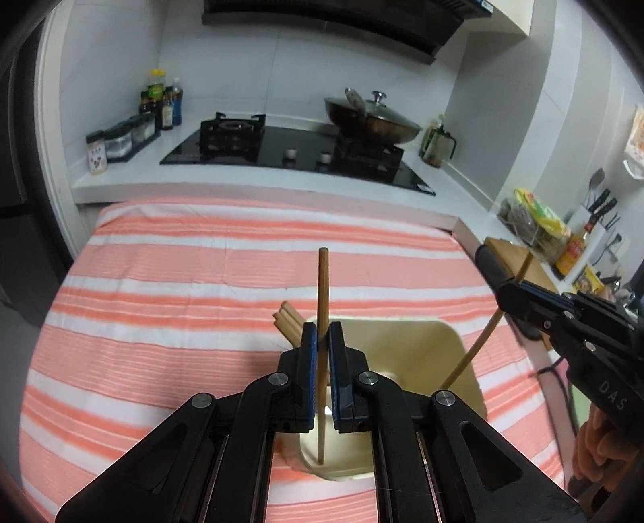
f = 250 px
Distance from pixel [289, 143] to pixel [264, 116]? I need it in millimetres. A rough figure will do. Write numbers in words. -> One hundred fifty-two millimetres.
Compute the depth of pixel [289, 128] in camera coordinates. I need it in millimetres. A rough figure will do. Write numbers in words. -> Eight hundred forty-three millimetres.
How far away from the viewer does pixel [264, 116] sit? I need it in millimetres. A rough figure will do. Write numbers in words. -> Six hundred ninety-eight millimetres.
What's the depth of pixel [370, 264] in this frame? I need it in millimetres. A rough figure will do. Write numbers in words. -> Four hundred forty-three millimetres.
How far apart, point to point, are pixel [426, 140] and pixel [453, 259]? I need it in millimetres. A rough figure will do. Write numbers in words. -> Seven hundred thirty-one millimetres.
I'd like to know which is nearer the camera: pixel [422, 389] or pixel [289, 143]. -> Pixel [422, 389].
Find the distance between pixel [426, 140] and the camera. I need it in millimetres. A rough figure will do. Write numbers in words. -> Nine hundred fifty-one millimetres.
